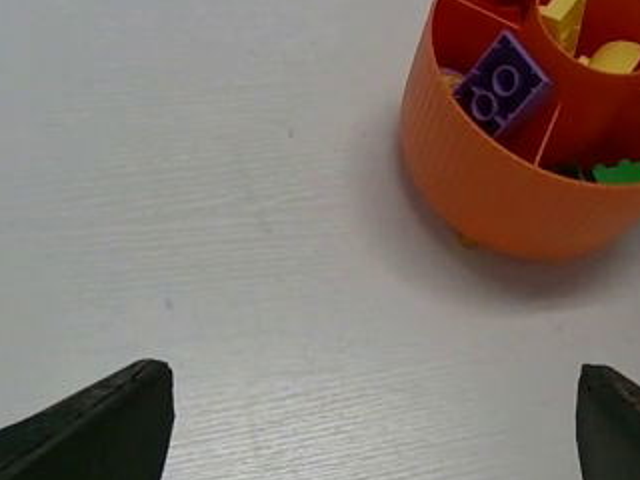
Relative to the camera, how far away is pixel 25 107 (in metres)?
0.43

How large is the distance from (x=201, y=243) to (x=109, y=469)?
11.33 inches

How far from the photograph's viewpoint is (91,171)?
0.42 metres

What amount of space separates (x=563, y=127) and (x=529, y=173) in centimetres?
5.0

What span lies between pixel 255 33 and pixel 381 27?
0.256 feet

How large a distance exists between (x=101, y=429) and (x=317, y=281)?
0.29m

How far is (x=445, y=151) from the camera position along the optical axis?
36.5 cm

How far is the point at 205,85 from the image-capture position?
451 millimetres

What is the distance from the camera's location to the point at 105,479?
4.66 inches

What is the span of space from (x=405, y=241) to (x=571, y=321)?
0.10 m

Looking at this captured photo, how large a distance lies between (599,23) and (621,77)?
5.7cm

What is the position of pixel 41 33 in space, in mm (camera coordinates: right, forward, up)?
(-151, 454, 113)

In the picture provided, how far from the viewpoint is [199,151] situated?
1.411ft

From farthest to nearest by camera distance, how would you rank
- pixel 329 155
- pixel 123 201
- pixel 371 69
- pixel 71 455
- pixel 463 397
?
1. pixel 371 69
2. pixel 329 155
3. pixel 123 201
4. pixel 463 397
5. pixel 71 455

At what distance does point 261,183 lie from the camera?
1.397 feet

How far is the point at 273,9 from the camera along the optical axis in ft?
1.59

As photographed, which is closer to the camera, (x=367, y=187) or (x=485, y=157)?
(x=485, y=157)

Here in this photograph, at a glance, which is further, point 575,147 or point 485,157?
point 575,147

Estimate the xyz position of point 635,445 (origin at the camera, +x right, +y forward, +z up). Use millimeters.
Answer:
(44, 105, -29)

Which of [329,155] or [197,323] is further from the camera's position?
[329,155]

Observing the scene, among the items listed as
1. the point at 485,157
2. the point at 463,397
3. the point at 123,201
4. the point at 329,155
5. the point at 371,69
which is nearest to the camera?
the point at 485,157

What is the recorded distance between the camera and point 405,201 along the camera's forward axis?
1.419ft

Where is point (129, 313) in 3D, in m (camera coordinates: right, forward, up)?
(-0.090, 0.382, -0.035)
